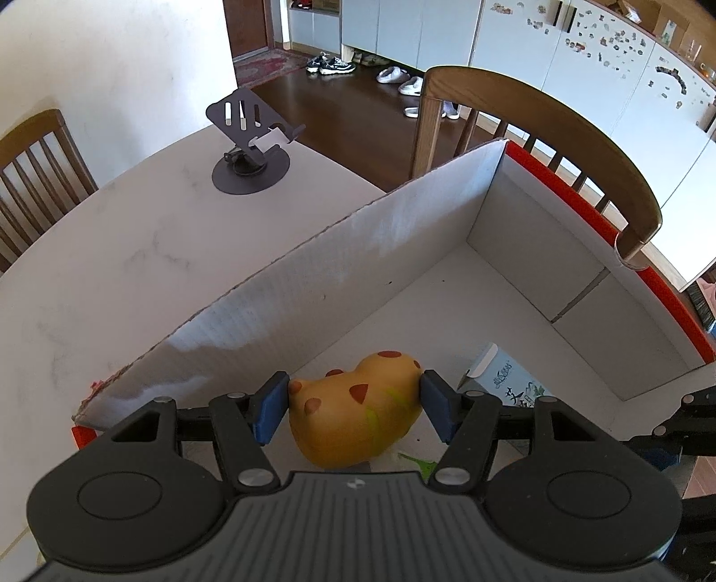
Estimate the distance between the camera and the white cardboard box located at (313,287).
0.160 metres
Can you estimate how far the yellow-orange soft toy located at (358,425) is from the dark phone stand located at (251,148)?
0.246 metres
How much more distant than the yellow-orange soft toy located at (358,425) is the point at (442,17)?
1.149 metres
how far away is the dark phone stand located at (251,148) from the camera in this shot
0.265 metres
